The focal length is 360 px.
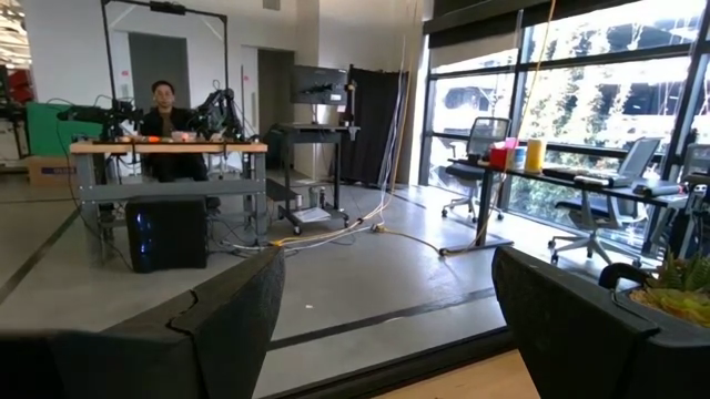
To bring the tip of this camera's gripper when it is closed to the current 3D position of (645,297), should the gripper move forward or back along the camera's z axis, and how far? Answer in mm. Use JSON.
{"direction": "forward", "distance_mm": 313}

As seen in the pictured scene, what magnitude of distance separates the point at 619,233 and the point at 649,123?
2.842 ft

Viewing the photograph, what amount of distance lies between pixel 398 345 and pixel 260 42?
153.89 inches

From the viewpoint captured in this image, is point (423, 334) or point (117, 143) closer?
point (423, 334)

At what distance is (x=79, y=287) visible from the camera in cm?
207.1

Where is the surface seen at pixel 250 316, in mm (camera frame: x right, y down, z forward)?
(-24, 25, 80)

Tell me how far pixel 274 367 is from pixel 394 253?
1.402 m

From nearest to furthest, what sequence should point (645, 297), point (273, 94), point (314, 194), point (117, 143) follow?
point (645, 297)
point (117, 143)
point (314, 194)
point (273, 94)

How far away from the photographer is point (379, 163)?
4.395 m

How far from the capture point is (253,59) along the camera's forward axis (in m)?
4.282

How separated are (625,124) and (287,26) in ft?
12.058

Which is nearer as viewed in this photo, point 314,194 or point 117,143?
point 117,143

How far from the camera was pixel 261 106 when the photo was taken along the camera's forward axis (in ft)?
14.504

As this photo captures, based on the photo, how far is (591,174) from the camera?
2008 mm

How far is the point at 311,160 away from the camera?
472.8 centimetres

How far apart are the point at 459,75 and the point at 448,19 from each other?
24.60 inches

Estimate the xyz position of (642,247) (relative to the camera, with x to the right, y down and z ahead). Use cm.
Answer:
(213.7, 33.5, 266.5)

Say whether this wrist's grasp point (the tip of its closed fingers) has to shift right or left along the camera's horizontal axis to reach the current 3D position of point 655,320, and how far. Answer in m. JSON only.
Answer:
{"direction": "right", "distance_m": 0.043}

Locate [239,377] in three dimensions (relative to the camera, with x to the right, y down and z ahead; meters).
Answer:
(-0.025, 0.037, 0.075)

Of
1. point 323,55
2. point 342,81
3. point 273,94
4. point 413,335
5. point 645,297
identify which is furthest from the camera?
point 273,94

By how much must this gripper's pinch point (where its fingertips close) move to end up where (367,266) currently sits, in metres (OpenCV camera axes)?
(0.056, 0.418, 2.369)

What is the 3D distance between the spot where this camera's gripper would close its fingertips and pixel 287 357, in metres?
1.634

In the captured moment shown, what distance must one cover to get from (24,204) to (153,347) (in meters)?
4.596

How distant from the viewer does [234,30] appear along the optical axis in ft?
13.594

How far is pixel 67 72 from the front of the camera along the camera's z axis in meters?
3.651

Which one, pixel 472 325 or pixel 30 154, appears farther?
pixel 30 154

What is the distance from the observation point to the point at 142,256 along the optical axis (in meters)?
2.257
